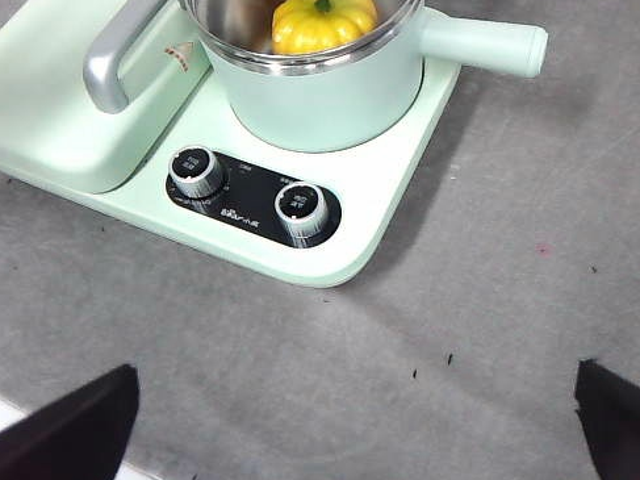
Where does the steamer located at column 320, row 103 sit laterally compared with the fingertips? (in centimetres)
2.4 centimetres left

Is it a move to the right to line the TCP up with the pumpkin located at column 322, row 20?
no

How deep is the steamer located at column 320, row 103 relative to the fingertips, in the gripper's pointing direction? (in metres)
0.287 metres

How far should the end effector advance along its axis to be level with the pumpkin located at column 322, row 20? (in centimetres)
34.4 centimetres

